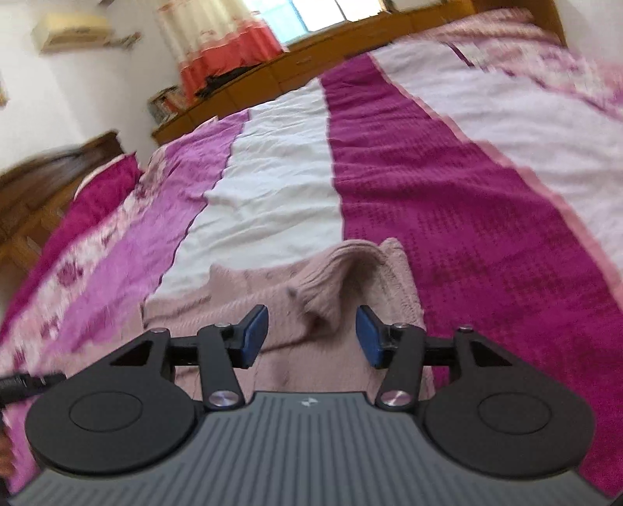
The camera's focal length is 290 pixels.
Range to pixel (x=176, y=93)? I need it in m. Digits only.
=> 2.21
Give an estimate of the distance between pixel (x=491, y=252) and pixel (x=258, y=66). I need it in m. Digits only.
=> 2.29
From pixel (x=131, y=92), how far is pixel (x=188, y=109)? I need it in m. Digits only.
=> 0.68
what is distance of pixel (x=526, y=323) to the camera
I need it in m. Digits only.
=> 0.13
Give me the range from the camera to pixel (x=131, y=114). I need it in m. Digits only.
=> 2.01
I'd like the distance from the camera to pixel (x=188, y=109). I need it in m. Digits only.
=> 2.10
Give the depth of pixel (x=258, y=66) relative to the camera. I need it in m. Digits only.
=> 1.93
